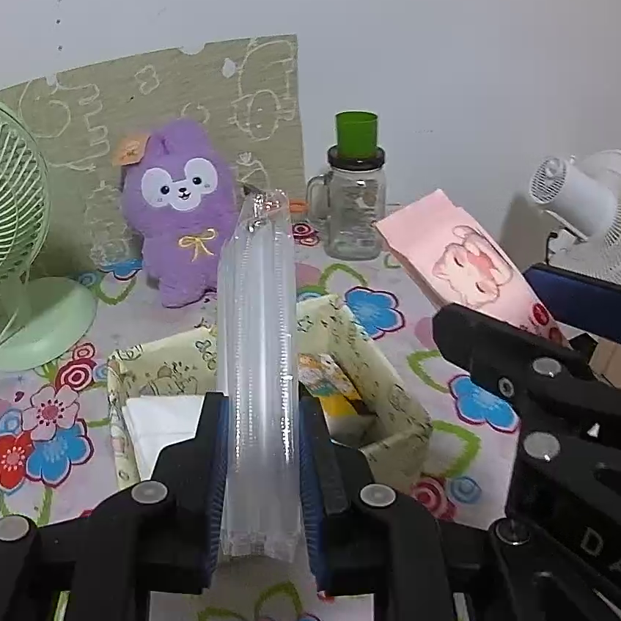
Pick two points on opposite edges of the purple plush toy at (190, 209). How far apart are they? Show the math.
Actual size ~ 13.9 cm
Opposite edges: (134, 230), (240, 191)
Apparent size = sqrt((240 - 134)**2 + (230 - 191)**2) = 113 px
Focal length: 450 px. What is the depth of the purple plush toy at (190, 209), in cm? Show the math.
Distance from the camera = focal length * actual size / apparent size = 450 * 13.9 / 113 = 55.4 cm
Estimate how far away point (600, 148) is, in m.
0.804
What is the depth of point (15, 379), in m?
0.464
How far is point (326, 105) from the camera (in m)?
0.606
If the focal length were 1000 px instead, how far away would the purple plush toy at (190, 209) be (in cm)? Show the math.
Distance from the camera = focal length * actual size / apparent size = 1000 * 13.9 / 113 = 123.0 cm
